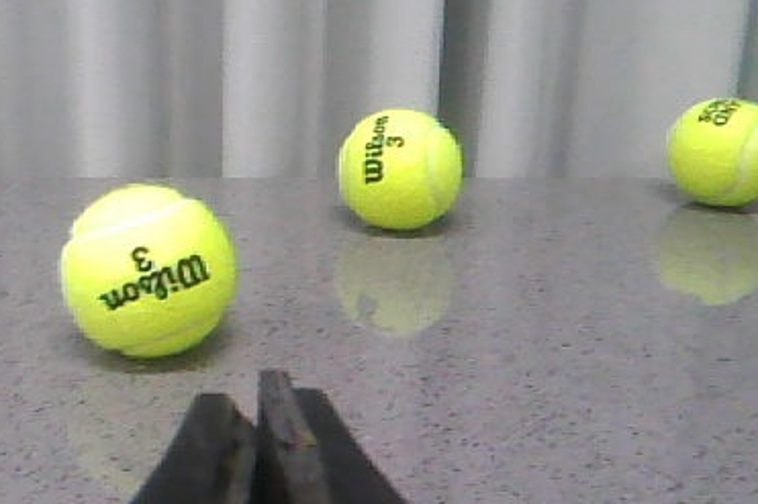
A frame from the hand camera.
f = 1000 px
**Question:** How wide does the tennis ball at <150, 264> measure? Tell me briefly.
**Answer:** The real-world width of the tennis ball at <150, 264> is close to 6.7 cm.

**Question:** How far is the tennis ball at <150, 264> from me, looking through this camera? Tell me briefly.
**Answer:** The tennis ball at <150, 264> appears at a camera distance of 36.6 cm.

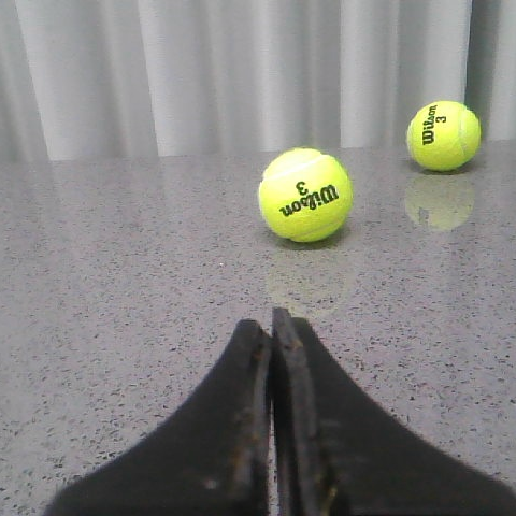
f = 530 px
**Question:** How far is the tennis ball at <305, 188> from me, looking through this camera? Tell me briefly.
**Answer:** The tennis ball at <305, 188> appears at a camera distance of 35.7 cm.

